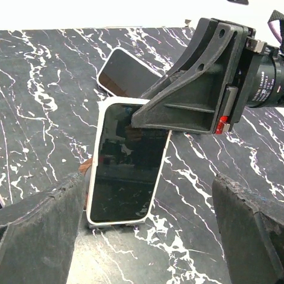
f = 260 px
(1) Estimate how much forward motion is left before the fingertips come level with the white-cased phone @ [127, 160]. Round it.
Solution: I'd say 8 centimeters.
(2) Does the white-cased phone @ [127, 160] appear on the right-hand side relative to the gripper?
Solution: No
